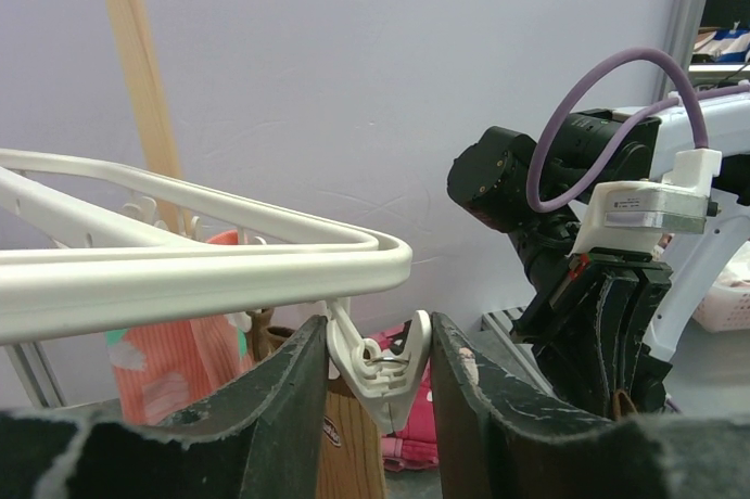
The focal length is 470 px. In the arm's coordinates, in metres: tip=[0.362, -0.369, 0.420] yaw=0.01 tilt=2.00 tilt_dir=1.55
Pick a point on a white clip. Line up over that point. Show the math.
White clip: pixel (381, 374)
Spot straight below the gripper: (377, 320)
Gap right in the picture ≈ 0.001 m
Gap up in the picture ≈ -0.017 m
Picture right, in the arm's axes = (cos(yaw), sin(yaw)) = (cos(0.01), sin(0.01)) = (1.000, 0.010)
Picture up, in the arm's axes = (-sin(yaw), cos(yaw)) = (-0.010, 1.000)
Move = gap right × picture right + gap up × picture up = 0.001 × (1.000, 0.010) + (-0.017) × (-0.010, 1.000) = (0.001, -0.017) m
Goal = tip + move = (0.362, -0.369) + (0.001, -0.017) = (0.363, -0.386) m
Distance to move = √(0.001² + (-0.017)²) = 0.017 m
Lined up before the move (within 0.02 m)? 0.017 < 0.02, so yes
